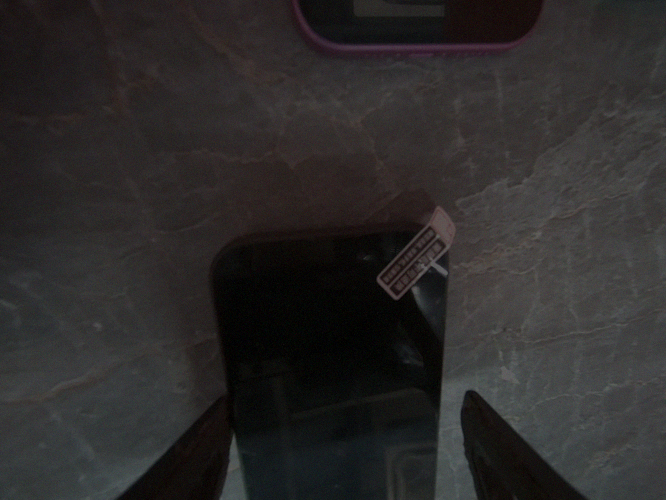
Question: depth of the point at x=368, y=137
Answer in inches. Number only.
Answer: 3.3

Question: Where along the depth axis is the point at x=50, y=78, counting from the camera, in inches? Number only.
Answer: 2.8

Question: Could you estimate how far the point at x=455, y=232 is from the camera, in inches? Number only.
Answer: 3.8

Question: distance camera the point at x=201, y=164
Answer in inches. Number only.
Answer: 3.2

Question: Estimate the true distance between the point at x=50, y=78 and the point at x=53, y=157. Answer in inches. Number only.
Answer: 0.7

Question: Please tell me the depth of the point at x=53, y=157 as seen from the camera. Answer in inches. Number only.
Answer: 3.0

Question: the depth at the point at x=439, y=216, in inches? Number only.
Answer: 3.6

